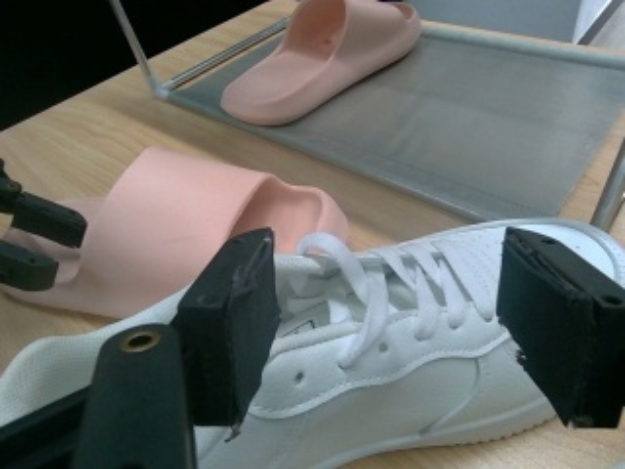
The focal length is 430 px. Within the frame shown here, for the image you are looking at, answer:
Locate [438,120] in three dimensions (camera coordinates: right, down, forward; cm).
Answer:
(11.4, -10.3, 37.4)

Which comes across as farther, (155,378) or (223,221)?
(223,221)

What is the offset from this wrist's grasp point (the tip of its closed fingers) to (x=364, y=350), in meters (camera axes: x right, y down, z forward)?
(-0.002, 0.031, 0.024)

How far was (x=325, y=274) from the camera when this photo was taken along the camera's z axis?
0.555ft

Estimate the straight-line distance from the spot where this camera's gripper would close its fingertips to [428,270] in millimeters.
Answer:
70

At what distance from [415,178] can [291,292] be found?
17.7cm

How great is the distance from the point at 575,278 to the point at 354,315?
0.294 ft

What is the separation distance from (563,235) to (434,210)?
114mm

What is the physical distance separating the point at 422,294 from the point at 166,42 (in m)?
0.902

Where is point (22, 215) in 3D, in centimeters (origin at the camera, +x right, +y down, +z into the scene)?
(-17.2, -1.1, 26.9)

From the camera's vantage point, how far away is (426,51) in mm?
465

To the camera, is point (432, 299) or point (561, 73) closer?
point (432, 299)

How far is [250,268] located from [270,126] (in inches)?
13.44

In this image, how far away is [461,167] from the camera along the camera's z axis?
1.064 ft

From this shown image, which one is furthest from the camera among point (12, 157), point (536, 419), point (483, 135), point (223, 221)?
point (12, 157)

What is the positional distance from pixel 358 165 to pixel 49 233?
0.719 ft

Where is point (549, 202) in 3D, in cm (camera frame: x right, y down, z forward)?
(16.6, -2.3, 28.2)

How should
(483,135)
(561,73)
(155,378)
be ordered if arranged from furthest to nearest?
(561,73) → (483,135) → (155,378)

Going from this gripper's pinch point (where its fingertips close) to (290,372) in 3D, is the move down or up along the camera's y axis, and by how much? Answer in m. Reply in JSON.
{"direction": "down", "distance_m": 0.035}

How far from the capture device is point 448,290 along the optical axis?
16.6 cm

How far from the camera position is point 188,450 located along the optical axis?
50 mm

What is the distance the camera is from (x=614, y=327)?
0.210 ft

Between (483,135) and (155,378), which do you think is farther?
(483,135)

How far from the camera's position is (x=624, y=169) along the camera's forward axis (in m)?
0.191

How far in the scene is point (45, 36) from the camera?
923 mm

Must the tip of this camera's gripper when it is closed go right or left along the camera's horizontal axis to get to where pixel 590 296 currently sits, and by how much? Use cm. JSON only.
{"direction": "right", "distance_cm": 2.8}

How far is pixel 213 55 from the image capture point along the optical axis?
56.8 centimetres
